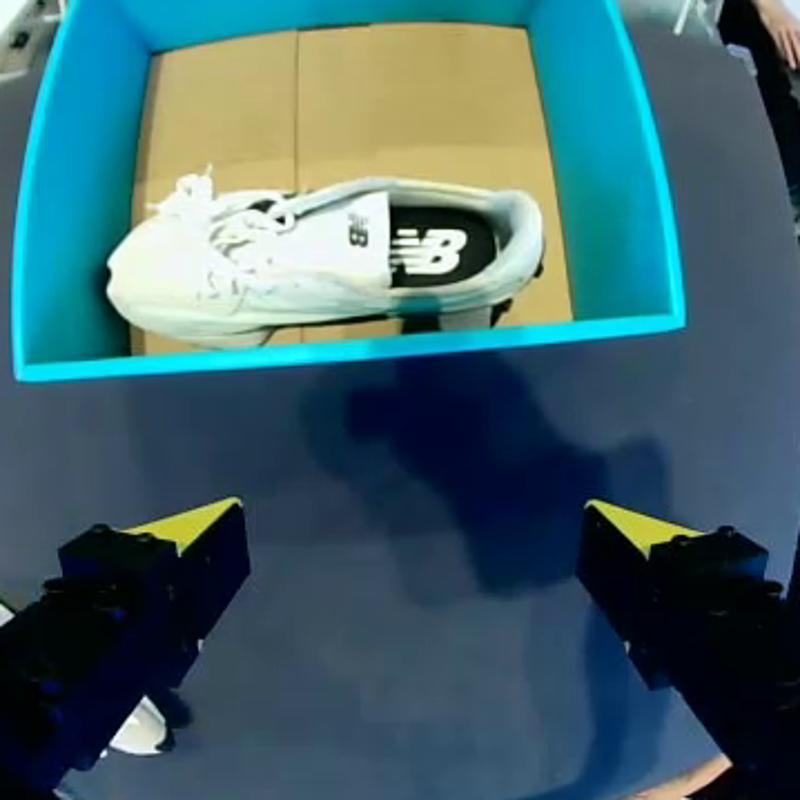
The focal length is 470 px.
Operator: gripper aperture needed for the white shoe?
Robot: It's about 3 inches across.
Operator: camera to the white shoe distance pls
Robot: Roughly 10 inches.
